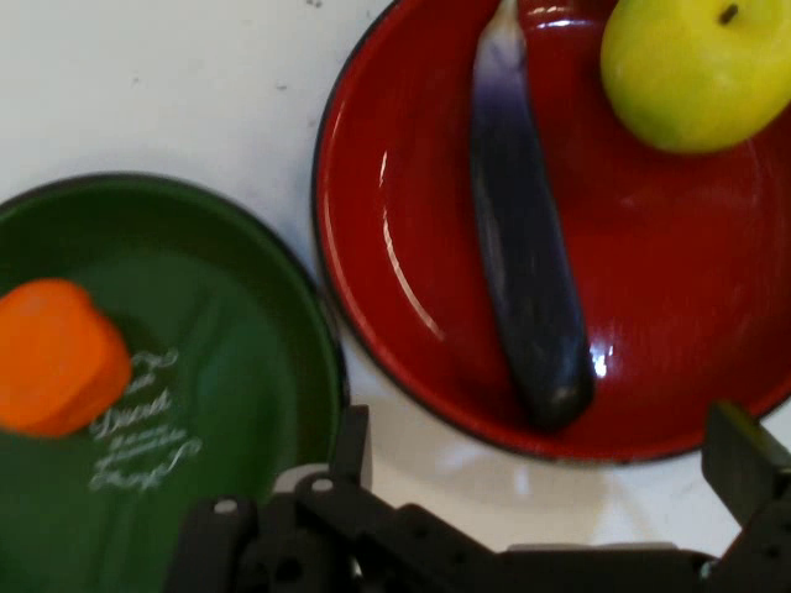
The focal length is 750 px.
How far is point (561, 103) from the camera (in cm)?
36.7
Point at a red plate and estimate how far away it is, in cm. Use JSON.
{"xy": [676, 240], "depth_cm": 35.2}
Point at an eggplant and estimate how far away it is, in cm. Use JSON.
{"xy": [534, 295], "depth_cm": 30.9}
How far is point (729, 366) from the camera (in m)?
0.330
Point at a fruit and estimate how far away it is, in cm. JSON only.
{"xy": [696, 71], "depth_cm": 29.5}
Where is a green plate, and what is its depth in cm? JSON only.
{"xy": [235, 398], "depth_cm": 35.5}
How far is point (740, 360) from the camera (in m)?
0.329
